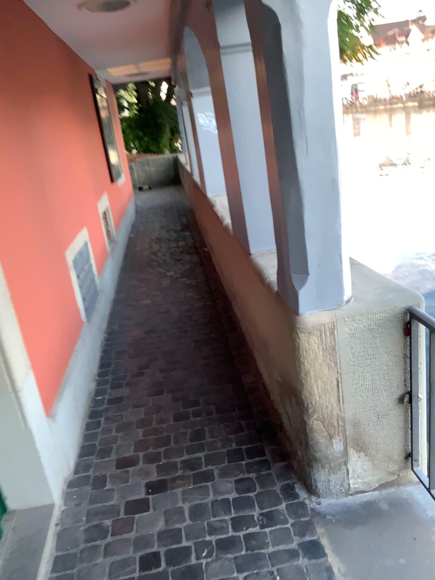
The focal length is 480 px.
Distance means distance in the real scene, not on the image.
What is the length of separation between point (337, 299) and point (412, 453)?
703 millimetres

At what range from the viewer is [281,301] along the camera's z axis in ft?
5.41

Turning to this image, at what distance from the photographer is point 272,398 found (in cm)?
201

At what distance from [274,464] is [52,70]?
3.09 m

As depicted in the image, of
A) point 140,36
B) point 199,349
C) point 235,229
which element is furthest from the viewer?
point 140,36

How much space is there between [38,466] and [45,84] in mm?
2502

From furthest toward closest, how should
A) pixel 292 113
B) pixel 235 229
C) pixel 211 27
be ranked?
pixel 235 229, pixel 211 27, pixel 292 113

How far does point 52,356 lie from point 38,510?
66 centimetres

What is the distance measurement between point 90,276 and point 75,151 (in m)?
1.05

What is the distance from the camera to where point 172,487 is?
1963mm

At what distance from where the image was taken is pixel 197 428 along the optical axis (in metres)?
2.32

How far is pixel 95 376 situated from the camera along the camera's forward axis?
9.45 feet

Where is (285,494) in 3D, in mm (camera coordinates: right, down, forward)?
(266, 809, 1859)

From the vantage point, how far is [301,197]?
1493 millimetres

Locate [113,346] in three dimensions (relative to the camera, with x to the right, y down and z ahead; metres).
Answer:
(-0.70, 0.43, 3.26)

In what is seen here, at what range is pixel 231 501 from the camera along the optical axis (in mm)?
1854

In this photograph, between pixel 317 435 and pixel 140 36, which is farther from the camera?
pixel 140 36

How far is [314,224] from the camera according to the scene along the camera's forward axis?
1.52 metres

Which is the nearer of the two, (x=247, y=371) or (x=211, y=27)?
(x=211, y=27)

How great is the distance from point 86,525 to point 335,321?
1.21m

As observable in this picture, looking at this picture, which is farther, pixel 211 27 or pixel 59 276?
pixel 59 276

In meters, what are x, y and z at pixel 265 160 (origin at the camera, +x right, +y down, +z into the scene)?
(0.15, -0.39, 1.53)

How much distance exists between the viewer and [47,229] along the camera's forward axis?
2619mm
